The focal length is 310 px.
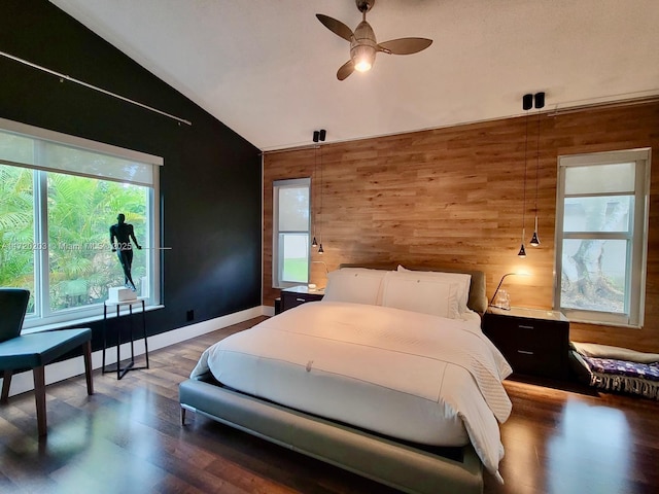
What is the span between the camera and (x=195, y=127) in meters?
3.86

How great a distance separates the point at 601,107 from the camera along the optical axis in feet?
9.95

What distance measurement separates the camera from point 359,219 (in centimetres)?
425

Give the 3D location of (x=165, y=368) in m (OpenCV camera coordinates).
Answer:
(-1.61, 1.20, 3.00)

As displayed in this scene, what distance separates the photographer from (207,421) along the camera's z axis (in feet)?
7.11

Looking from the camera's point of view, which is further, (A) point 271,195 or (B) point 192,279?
(A) point 271,195

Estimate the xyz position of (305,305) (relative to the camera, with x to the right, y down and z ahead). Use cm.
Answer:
(-24, 58, 304)

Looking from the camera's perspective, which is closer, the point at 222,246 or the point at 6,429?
the point at 6,429

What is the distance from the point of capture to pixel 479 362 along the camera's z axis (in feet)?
6.05

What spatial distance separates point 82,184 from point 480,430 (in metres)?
3.71

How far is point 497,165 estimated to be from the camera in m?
3.45

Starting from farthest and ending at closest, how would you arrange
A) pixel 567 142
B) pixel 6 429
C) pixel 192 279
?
pixel 192 279 → pixel 567 142 → pixel 6 429

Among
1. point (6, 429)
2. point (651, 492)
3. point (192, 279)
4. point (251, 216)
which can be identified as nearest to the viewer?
point (651, 492)

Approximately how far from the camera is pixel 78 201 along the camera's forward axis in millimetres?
2914

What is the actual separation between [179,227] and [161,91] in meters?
1.55

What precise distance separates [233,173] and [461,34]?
3.23 meters

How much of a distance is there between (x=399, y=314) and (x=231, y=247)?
9.13 feet

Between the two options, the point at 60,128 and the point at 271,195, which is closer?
the point at 60,128

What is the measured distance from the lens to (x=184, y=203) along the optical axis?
3.78 meters

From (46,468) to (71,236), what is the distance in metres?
1.96

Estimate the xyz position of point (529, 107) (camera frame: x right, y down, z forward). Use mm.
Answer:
(1963, -1368, 2998)

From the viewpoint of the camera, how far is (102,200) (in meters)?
3.10

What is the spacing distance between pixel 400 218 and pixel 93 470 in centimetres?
358
